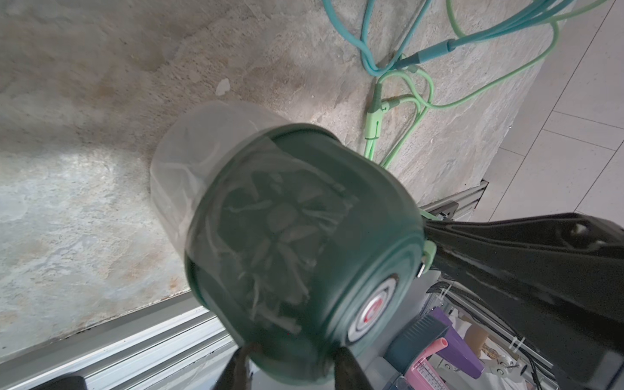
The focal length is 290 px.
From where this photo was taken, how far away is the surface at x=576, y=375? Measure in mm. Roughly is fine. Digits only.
124
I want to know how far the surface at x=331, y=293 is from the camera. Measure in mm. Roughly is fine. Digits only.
75
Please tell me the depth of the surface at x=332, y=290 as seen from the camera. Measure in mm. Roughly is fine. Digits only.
75
